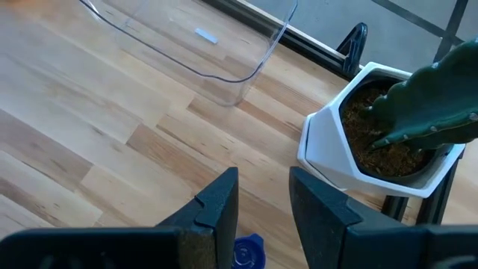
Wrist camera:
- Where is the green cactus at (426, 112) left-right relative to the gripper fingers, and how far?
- Right: 4.9 inches
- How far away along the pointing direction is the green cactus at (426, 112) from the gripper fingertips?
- 3.1 inches
